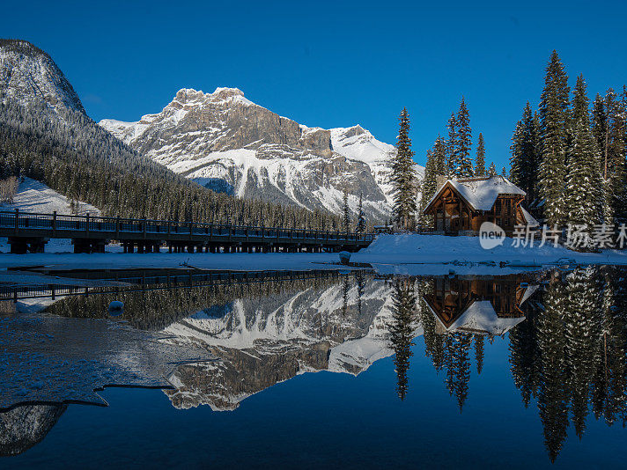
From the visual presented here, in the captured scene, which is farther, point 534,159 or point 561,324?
point 534,159

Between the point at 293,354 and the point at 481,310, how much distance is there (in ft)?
22.9

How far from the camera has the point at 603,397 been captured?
5.71 metres

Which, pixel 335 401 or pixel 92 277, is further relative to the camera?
pixel 92 277

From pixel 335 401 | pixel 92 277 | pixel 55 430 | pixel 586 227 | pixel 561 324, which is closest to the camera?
pixel 55 430

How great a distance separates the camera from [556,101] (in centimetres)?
5857

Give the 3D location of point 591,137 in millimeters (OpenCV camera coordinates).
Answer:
(35686, -12487, 58858)

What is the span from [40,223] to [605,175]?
6841cm

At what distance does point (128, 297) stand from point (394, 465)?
1231 centimetres

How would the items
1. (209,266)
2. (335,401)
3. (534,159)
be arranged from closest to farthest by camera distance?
(335,401) → (209,266) → (534,159)

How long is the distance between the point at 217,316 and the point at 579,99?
66.6 m

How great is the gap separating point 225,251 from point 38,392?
48.2 m

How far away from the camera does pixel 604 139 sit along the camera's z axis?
68923 millimetres

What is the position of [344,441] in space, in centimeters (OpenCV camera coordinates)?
(30, 199, 446)

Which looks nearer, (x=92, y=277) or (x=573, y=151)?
(x=92, y=277)

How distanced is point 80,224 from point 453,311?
1327 inches

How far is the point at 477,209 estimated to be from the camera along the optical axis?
52370 mm

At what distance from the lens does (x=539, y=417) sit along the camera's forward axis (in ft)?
16.8

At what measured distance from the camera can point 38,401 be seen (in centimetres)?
526

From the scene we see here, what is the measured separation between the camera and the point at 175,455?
4.11 metres

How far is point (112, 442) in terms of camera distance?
14.2 feet

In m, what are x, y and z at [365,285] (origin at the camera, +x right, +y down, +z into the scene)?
(2.22, 2.18, 19.91)

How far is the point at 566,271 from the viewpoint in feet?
98.8
